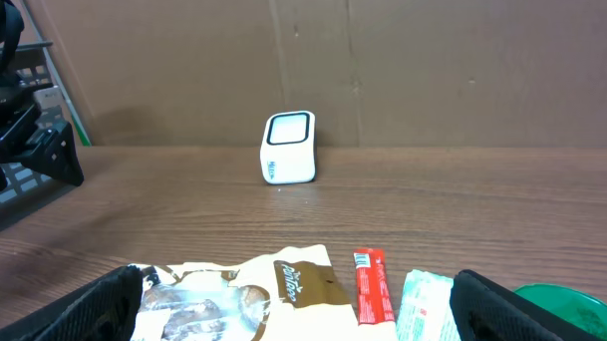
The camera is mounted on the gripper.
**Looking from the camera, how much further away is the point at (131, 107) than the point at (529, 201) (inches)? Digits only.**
16.8

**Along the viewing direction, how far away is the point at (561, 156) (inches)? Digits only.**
19.4

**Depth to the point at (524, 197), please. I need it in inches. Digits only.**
16.3

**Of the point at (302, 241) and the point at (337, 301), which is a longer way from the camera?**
point at (302, 241)

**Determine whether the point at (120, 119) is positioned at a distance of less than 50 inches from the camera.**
yes

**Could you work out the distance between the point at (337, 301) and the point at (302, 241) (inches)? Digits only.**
4.8

